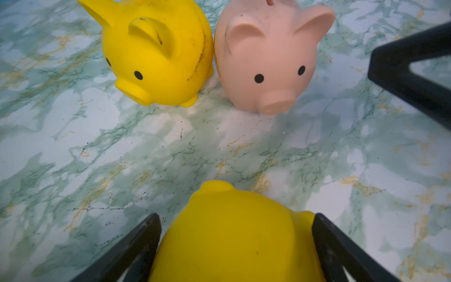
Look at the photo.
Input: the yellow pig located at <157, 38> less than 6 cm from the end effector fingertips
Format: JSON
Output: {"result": false}
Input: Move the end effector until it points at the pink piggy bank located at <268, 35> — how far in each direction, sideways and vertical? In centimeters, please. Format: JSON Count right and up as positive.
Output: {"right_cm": 2.6, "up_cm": 9.5}
